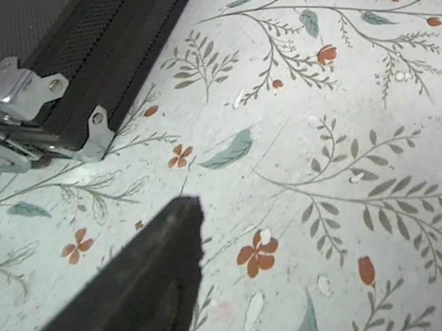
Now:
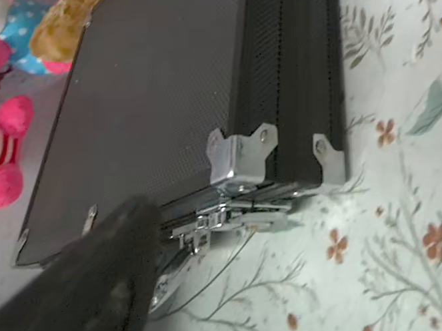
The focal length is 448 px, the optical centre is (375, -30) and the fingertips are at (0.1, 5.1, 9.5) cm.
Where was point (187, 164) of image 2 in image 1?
out of view
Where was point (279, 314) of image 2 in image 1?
out of view
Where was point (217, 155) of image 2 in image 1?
[2, 78]
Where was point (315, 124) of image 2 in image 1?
[103, 98]
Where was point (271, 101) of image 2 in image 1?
[77, 59]
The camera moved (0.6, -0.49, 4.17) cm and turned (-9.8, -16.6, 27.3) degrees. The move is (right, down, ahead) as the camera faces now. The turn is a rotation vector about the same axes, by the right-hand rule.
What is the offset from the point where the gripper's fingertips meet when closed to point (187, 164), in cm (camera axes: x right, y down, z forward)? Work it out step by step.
In image 1: out of view, so can't triangulate
Depth ≈ 20.7 cm
Right of the camera ≈ -8.7 cm
Down from the camera ≈ 8.4 cm
Offset = (right, down, depth) - fingertips = (-8.7, 8.4, 20.7) - (0.1, 5.1, 9.5) = (-8.8, 3.3, 11.2) cm
Between the fingers? no
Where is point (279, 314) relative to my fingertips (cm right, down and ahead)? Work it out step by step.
In image 1: out of view, so can't triangulate
Depth ≈ 22.4 cm
Right of the camera ≈ -4.8 cm
Down from the camera ≈ 16.1 cm
Offset = (right, down, depth) - fingertips = (-4.8, 16.1, 22.4) - (0.1, 5.1, 9.5) = (-4.9, 11.0, 12.9) cm
Between the fingers? no
